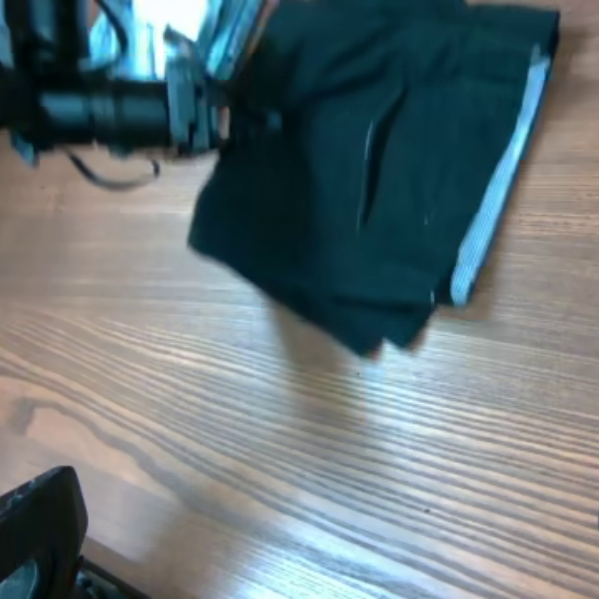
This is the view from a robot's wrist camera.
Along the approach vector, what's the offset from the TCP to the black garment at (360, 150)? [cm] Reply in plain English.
Around 39cm forward.

